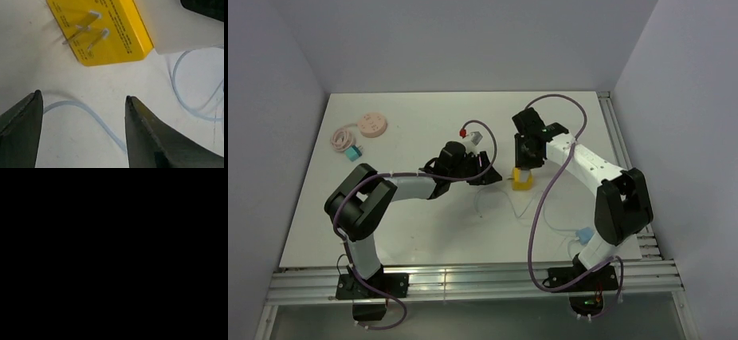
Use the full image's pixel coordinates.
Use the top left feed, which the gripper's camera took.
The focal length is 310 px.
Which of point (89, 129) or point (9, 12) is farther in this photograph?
point (89, 129)

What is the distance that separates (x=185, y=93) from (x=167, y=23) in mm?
183

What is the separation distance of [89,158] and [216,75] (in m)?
0.22

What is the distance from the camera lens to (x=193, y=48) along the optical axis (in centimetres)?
17.6

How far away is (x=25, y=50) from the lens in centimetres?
20.0

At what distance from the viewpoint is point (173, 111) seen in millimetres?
328

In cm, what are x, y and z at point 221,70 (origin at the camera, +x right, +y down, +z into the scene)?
(14.3, -1.8, 40.7)

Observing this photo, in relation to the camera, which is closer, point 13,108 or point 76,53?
point 13,108

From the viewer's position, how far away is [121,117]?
0.27m

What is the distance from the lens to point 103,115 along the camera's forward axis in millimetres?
254

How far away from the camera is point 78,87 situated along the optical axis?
9.23 inches

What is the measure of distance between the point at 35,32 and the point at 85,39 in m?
0.03

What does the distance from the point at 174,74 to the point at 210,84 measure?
86mm

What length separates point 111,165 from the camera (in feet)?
0.86

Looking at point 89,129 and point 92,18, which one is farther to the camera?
point 89,129

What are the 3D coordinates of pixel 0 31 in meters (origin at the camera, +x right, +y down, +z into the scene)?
(-0.070, -0.033, 0.187)

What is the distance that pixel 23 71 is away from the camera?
7.88 inches
